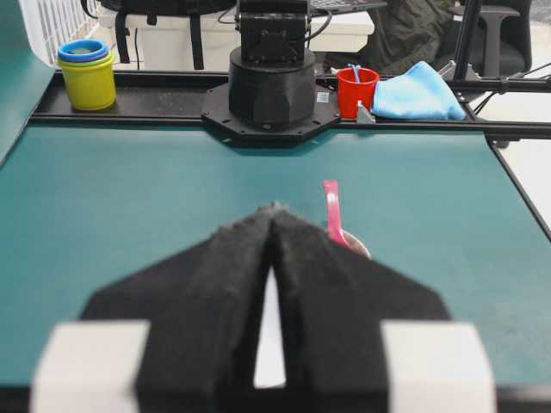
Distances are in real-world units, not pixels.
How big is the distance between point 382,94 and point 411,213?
217 mm

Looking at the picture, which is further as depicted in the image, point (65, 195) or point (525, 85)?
point (525, 85)

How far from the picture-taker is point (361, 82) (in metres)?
0.72

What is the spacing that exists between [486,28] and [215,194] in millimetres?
1251

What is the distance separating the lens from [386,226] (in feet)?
1.71

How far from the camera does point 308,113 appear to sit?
2.198 feet

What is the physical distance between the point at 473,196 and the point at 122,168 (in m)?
0.37

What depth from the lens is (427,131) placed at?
684mm

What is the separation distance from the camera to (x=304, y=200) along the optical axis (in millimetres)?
554

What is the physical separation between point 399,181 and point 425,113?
0.15 m

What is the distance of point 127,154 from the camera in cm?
62.7

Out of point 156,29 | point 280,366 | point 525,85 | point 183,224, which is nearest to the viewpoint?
point 280,366

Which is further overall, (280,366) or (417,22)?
(417,22)

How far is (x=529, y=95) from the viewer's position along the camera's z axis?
78.9 centimetres

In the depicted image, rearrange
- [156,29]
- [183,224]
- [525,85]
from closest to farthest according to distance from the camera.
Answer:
[183,224], [525,85], [156,29]

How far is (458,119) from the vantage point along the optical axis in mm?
708

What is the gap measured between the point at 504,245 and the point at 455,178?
4.52 inches

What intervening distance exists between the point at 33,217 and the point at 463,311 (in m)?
0.40

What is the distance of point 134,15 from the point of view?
1.32 metres

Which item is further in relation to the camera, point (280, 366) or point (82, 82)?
point (82, 82)

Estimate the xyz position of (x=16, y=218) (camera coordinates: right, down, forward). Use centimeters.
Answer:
(-23.9, 1.5, 52.4)

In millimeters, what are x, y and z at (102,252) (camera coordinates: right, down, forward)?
(-145, 44, 485)

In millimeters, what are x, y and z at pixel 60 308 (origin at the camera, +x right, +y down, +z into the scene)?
(-161, 83, 429)
